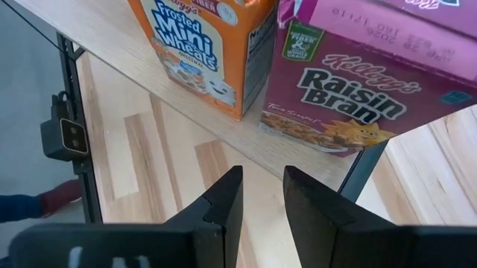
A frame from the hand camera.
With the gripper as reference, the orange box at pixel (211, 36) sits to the left.
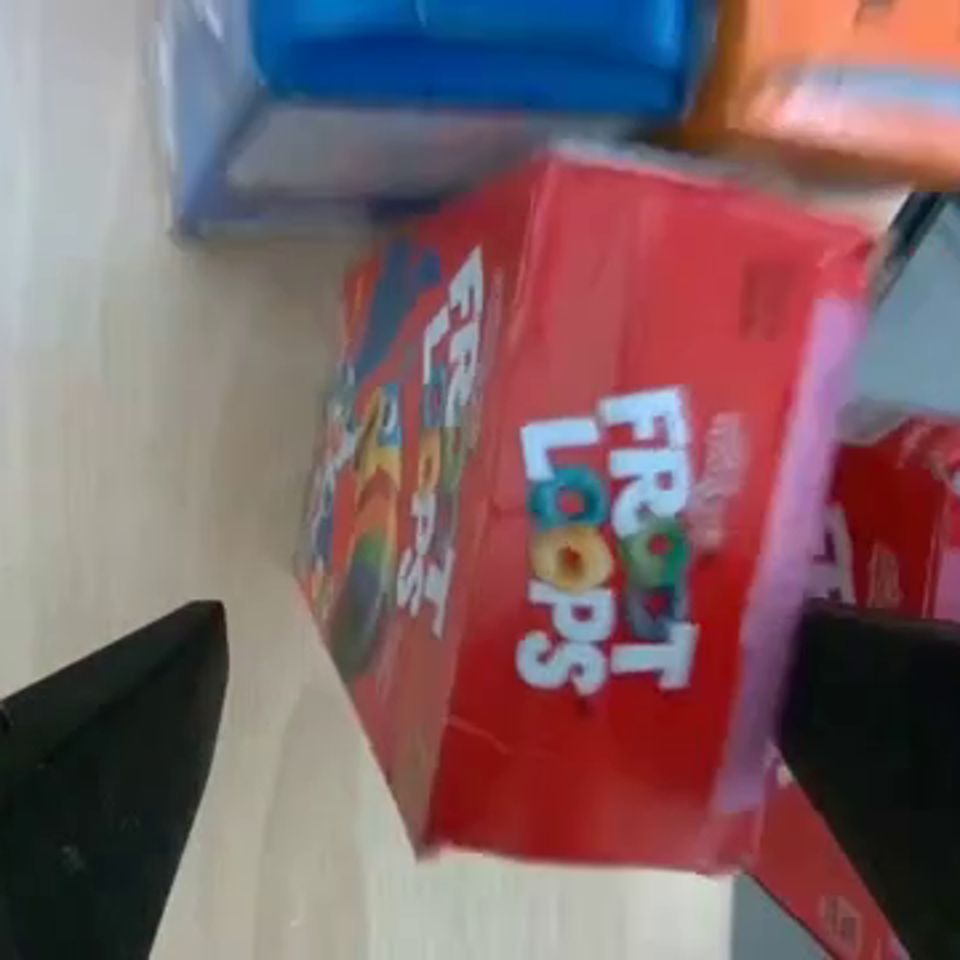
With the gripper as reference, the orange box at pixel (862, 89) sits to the right.
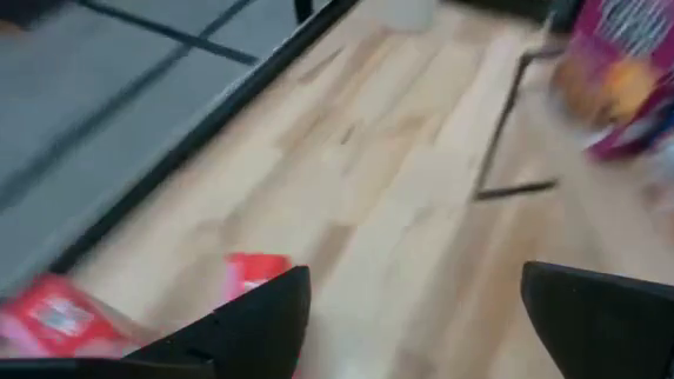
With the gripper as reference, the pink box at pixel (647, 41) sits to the right.
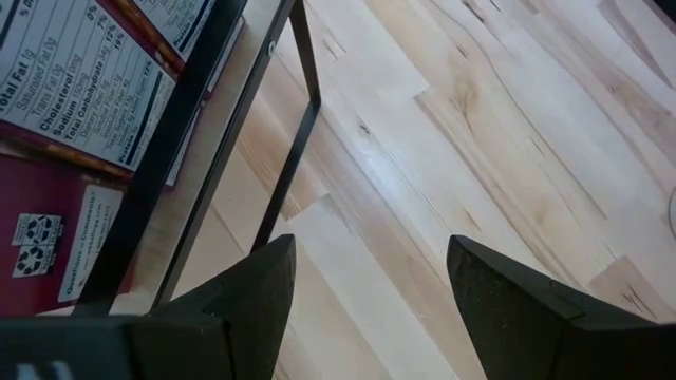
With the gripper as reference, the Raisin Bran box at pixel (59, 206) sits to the left.
